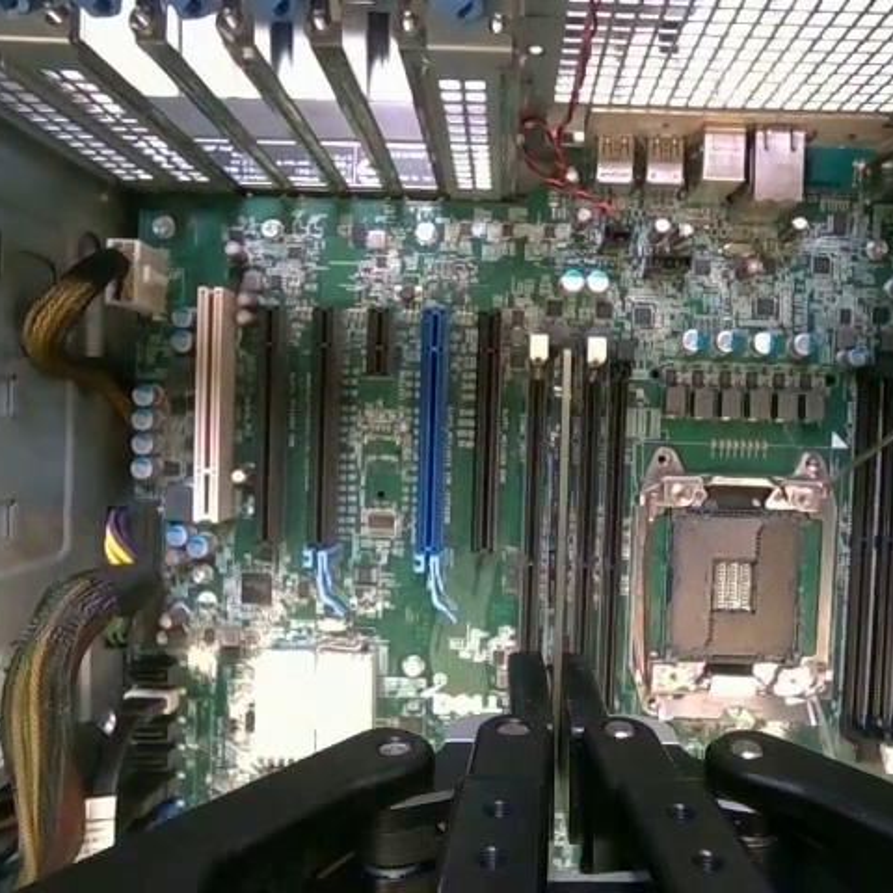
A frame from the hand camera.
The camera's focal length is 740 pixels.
Edge to edge, the processor socket located at (x=732, y=579) spans 7.7 centimeters.
